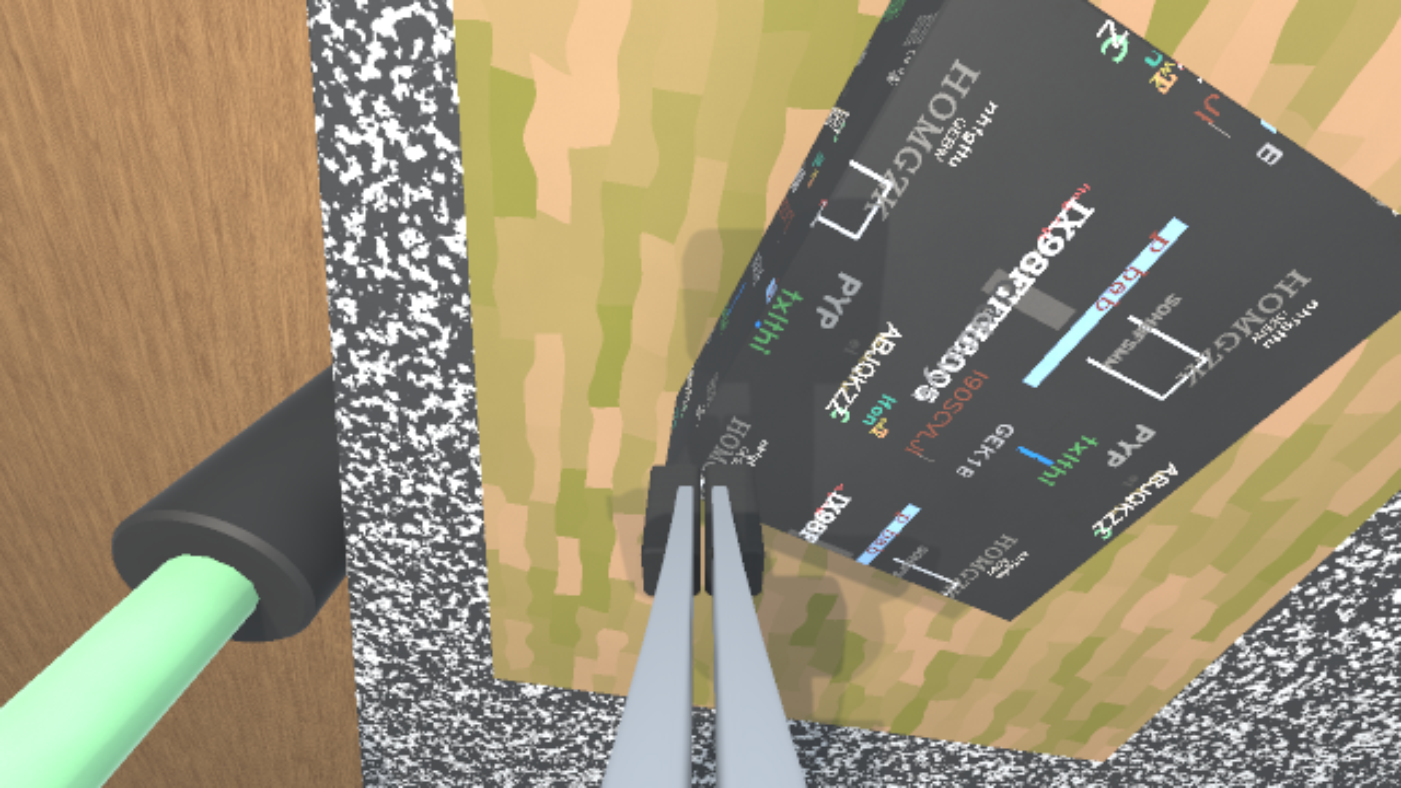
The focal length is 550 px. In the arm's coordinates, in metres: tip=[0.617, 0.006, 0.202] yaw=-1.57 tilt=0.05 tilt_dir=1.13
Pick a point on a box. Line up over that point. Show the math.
Box: at (1025, 298)
Spot straight below the gripper: (715, 288)
Error right in the image ≈ 0.076 m
Error up in the image ≈ 0.018 m
Image right, in the arm's axes = (cos(yaw), sin(yaw)) = (cos(-1.57), sin(-1.57)) = (0.001, -1.000)
Image up, in the arm's axes = (-sin(yaw), cos(yaw)) = (1.000, 0.001)
Move = error right × image right + error up × image up = 0.076 × (0.001, -1.000) + 0.018 × (1.000, 0.001) = (0.018, -0.076) m
Target = tip + move = (0.617, 0.006) + (0.018, -0.076) = (0.635, -0.070) m
Length of the move = √(0.018² + (-0.076)²) = 0.078 m
Already lined up (within 0.02 m)? 0.078 ≥ 0.02, so no
